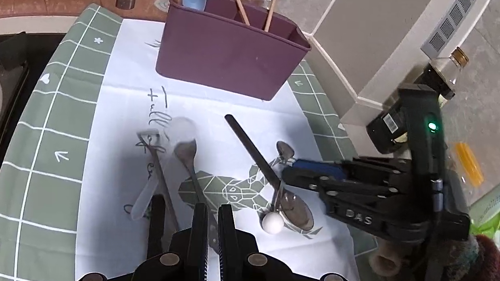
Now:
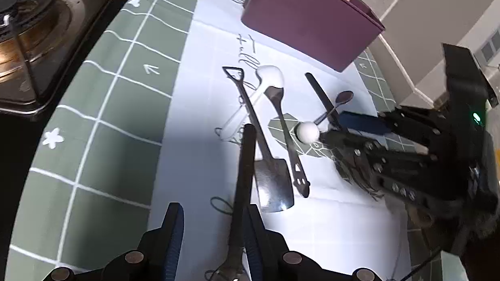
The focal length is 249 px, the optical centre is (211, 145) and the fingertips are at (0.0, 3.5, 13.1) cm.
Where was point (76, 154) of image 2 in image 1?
[10, 253]
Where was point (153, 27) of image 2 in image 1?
[61, 106]
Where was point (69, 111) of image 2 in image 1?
out of view
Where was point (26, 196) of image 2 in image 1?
out of view
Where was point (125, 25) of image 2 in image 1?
[36, 110]
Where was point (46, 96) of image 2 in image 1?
out of view
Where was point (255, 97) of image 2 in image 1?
[165, 161]
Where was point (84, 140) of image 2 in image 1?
[13, 240]
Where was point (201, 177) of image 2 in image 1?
[114, 257]
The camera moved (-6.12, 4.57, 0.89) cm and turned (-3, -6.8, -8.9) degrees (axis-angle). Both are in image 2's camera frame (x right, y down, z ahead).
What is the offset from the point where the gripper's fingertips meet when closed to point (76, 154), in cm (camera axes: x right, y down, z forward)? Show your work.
Match in image 1: (10, 253)
Lens distortion: too large to triangulate
Depth by eye ≈ 13.9 cm
Right of the camera ≈ -8.5 cm
Down from the camera ≈ 0.6 cm
From the fingertips = (right, down, depth) − fingertips = (-8.5, 0.6, 13.9) − (0.0, 3.5, 13.1) = (-8.5, -2.9, 0.8) cm
Would the fingertips close on that exact spot? no
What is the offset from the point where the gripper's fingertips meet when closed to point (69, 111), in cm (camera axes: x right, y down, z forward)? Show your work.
Match in image 1: out of view, so can't triangulate
Depth by eye ≈ 14.7 cm
Right of the camera ≈ -9.6 cm
Down from the camera ≈ -2.3 cm
From the fingertips = (right, down, depth) − fingertips = (-9.6, -2.3, 14.7) − (0.0, 3.5, 13.1) = (-9.6, -5.8, 1.6) cm
Would the fingertips close on that exact spot? no
